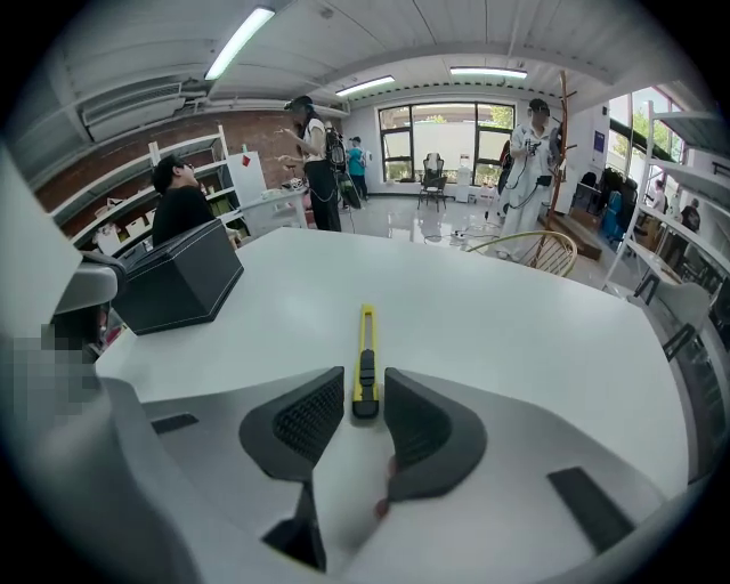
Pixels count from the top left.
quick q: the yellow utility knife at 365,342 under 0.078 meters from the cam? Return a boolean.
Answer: False
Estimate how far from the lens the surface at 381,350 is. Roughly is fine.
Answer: The camera is 13 centimeters from the surface at 381,350.
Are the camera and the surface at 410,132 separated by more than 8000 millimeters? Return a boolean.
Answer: False
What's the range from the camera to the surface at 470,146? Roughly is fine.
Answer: It's roughly 311 centimeters from the lens.
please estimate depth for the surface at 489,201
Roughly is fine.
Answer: About 345 centimeters from the camera.
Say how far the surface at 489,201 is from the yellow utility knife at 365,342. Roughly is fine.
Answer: About 498 centimeters apart.
